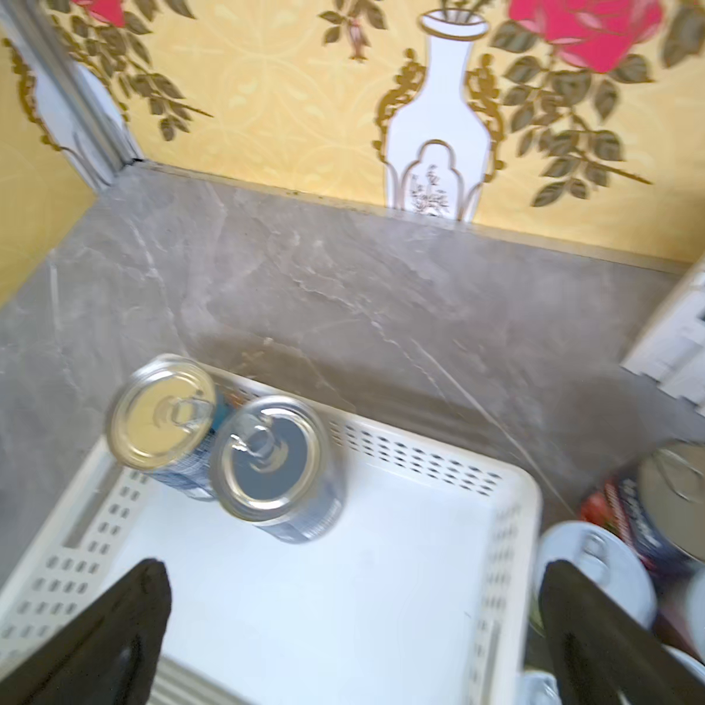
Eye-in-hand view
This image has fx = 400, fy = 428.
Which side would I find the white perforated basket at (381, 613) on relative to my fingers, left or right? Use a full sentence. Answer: To center on the white perforated basket at (381, 613), the arm must translate right.
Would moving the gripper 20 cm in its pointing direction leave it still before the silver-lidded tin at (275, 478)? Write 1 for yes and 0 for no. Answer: 0
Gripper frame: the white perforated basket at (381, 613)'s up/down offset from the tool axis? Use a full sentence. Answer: The up/down move of the end effector in its own frame that lines it up with the white perforated basket at (381, 613) is 23.1 cm down.
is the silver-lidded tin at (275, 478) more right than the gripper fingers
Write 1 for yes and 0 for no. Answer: 0
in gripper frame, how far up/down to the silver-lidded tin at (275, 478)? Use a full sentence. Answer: For the arm to point straight at the silver-lidded tin at (275, 478), its up/down shift in gripper coordinates is 10.4 cm down.
